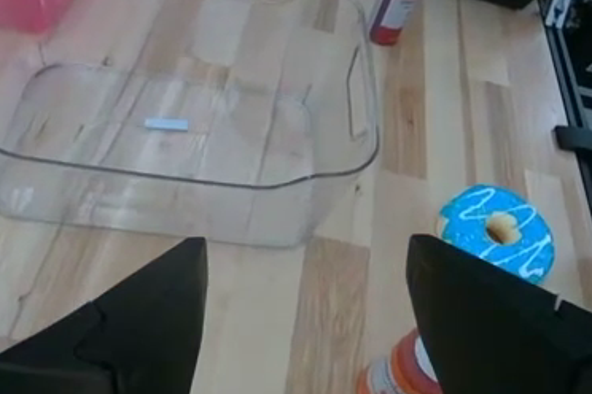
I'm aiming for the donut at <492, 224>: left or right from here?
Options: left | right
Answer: right
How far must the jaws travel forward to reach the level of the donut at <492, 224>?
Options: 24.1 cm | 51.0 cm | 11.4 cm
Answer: 24.1 cm
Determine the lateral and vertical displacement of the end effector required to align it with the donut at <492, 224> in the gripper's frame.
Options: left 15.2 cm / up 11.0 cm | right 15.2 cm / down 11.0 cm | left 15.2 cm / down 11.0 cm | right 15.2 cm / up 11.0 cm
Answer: right 15.2 cm / down 11.0 cm
